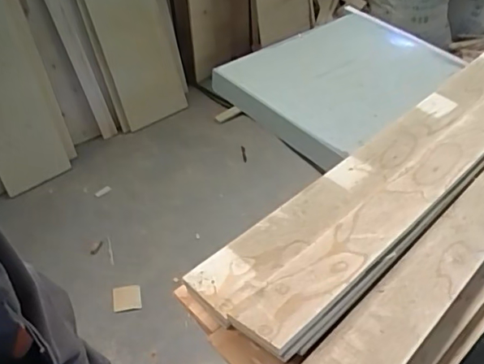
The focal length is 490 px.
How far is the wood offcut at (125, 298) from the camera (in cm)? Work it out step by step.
Edges: (112, 298), (141, 298)
Actual size: about 9.6 cm
Apparent size = 141 - 112 = 29 px
Depth = focal length * actual size / apparent size = 490 * 9.6 / 29 = 162.2 cm
